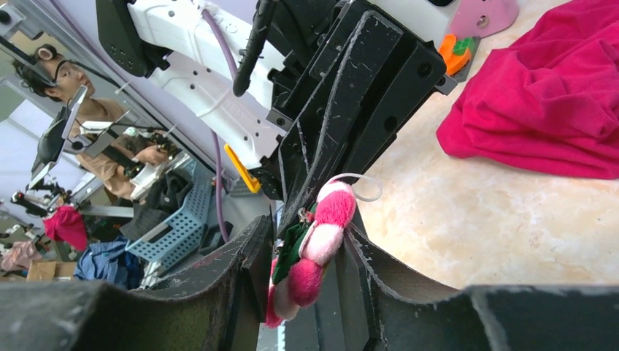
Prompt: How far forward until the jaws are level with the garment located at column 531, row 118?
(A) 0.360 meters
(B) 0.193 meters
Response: (B) 0.193 meters

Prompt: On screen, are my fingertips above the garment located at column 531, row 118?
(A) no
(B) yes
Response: (A) no

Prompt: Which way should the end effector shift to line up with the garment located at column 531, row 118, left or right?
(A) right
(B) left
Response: (A) right

